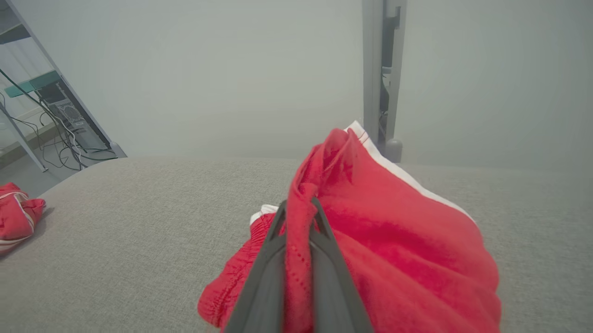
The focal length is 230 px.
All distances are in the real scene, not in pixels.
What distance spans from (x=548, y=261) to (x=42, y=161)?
7.819 feet

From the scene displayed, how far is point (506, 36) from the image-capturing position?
13.76 inches

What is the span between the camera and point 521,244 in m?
0.167

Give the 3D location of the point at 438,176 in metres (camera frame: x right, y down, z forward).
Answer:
(0.155, -0.009, 0.248)

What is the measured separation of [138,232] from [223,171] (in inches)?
5.18

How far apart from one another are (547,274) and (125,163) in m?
0.583

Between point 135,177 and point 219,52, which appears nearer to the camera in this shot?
point 135,177

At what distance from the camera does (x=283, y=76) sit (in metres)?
0.506

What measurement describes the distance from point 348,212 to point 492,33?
0.449 metres

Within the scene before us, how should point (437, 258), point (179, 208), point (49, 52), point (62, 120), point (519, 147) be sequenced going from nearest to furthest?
point (437, 258)
point (179, 208)
point (519, 147)
point (49, 52)
point (62, 120)

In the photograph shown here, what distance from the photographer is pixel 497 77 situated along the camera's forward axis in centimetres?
38.8

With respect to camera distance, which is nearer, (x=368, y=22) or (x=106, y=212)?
(x=106, y=212)

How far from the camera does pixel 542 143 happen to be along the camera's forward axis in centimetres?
42.6

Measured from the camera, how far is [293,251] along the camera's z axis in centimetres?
7.5

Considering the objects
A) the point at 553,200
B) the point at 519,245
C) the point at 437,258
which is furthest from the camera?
the point at 553,200

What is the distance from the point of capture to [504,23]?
0.340 metres

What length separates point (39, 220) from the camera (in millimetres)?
314

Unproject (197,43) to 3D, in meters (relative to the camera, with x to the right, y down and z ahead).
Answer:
(-0.228, -0.325, 0.516)

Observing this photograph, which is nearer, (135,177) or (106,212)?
(106,212)

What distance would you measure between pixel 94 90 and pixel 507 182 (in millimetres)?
1046

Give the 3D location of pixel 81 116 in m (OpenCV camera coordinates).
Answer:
(-1.195, -0.379, 1.224)

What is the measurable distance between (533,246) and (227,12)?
0.588 m

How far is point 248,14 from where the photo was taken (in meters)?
0.447
